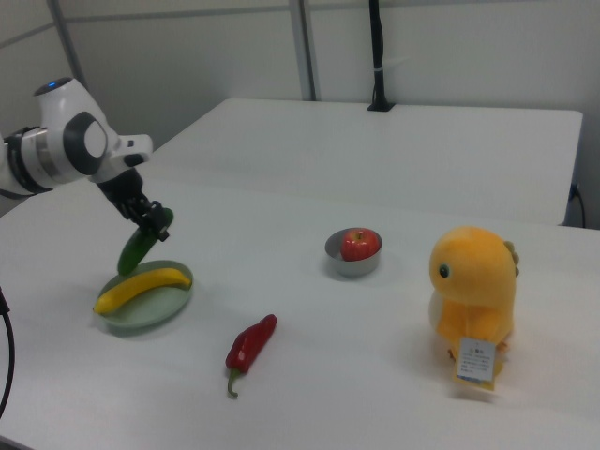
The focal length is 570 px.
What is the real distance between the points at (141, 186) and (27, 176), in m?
0.219
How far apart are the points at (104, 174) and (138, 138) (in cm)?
9.0
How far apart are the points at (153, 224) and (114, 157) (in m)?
0.165
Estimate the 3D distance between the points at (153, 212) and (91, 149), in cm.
19.7
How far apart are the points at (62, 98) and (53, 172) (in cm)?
12.2
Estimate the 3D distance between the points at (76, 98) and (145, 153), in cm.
14.4
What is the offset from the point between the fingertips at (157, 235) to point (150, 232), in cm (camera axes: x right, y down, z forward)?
-1.9, -0.7, 1.3
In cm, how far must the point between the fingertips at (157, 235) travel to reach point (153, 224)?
6.2
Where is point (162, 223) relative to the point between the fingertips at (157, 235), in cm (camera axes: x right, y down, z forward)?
2.5, -2.5, -6.4
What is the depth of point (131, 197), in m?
1.051
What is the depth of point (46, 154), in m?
0.868
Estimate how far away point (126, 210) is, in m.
1.108
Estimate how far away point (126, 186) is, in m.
1.036
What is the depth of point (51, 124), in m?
0.885
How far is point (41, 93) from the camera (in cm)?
91.0
